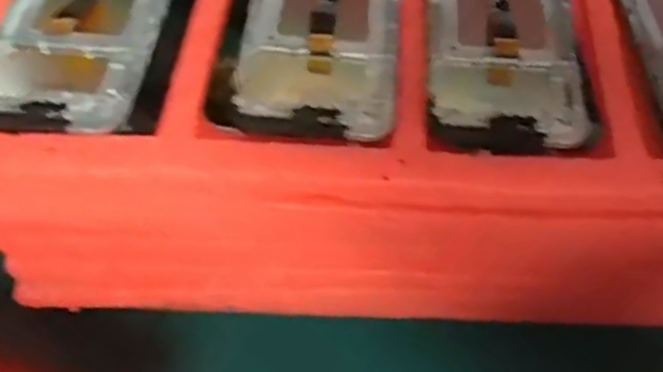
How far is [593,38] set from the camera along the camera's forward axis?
1.092 feet

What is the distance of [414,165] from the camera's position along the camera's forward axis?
0.294 metres

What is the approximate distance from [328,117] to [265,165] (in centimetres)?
3.6

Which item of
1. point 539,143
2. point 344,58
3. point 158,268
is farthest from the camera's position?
point 158,268

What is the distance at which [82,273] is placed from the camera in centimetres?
39.5

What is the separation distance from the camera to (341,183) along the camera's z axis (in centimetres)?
29.6

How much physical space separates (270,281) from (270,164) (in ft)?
0.379

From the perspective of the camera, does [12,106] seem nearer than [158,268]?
Yes

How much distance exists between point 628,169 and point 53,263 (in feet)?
0.995

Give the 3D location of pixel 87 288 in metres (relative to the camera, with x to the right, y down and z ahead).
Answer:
(-0.135, 0.057, 0.407)

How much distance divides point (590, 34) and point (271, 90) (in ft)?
0.549

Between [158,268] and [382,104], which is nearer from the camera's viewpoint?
[382,104]

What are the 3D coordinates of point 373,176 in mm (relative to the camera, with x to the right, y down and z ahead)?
(19, -5, 292)

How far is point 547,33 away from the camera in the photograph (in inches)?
12.99

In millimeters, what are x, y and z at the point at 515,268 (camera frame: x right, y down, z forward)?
(102, 45, 364)

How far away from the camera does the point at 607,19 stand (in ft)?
1.101

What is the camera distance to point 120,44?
333mm

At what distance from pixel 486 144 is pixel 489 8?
87 millimetres

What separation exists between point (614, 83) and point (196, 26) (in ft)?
0.685

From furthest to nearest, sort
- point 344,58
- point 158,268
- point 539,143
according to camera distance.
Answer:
point 158,268 > point 344,58 > point 539,143

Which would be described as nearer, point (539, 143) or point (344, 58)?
point (539, 143)

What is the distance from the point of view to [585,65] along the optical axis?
32.0 cm

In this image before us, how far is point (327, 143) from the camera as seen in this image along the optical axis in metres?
0.302
